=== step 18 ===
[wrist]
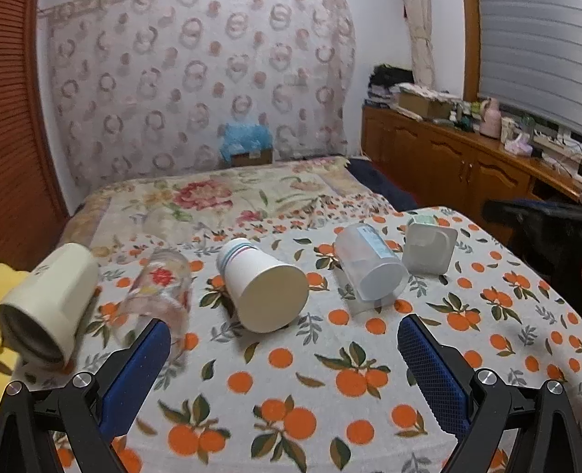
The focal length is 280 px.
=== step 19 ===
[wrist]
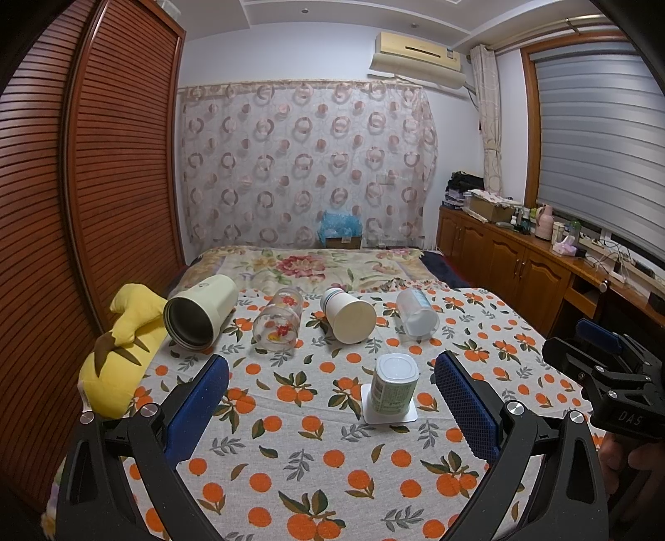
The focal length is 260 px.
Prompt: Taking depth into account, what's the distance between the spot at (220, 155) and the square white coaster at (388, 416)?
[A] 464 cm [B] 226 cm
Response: B

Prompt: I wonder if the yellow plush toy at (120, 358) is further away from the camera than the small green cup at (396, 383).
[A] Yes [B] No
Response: A

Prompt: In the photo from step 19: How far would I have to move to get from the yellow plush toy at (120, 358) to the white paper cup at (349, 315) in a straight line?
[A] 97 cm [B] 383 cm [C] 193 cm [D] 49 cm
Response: D

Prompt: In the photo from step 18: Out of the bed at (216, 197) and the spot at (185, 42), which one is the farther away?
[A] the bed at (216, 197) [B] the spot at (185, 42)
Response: B

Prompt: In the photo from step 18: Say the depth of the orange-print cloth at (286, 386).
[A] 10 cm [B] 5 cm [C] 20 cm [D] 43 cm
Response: C

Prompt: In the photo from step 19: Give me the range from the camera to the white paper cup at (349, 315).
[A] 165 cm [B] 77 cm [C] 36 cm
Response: C

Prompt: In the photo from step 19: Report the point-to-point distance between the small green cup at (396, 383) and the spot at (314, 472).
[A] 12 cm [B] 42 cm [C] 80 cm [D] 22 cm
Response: A

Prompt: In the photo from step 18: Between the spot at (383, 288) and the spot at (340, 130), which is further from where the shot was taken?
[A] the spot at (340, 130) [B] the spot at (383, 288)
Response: A

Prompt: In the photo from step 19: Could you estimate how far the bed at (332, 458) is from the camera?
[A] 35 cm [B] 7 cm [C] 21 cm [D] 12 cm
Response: C

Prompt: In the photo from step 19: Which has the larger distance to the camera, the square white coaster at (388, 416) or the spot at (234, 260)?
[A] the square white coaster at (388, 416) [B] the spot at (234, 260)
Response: B

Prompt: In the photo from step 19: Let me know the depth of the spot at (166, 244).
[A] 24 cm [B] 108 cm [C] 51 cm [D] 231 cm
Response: B

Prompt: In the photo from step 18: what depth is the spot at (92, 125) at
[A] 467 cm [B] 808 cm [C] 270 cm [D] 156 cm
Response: D

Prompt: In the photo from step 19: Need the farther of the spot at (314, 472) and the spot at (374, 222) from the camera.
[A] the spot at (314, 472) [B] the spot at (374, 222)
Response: B

